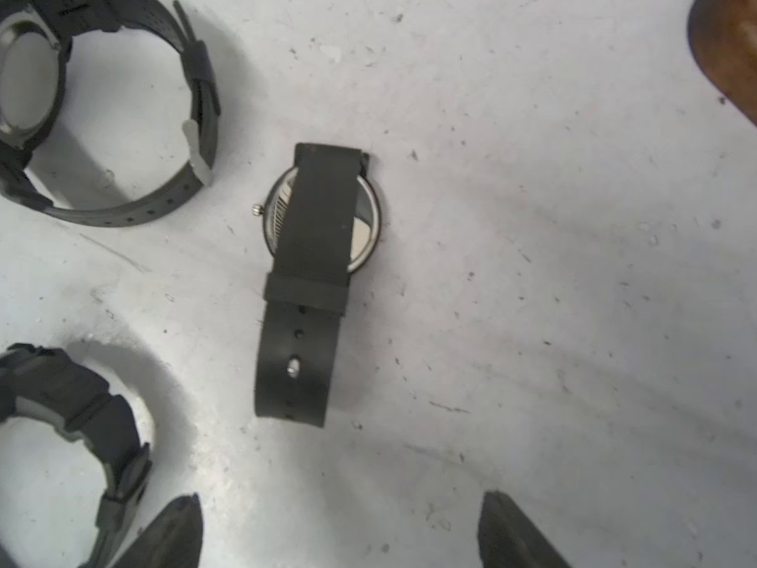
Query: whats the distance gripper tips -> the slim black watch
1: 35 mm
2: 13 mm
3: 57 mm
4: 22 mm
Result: 3
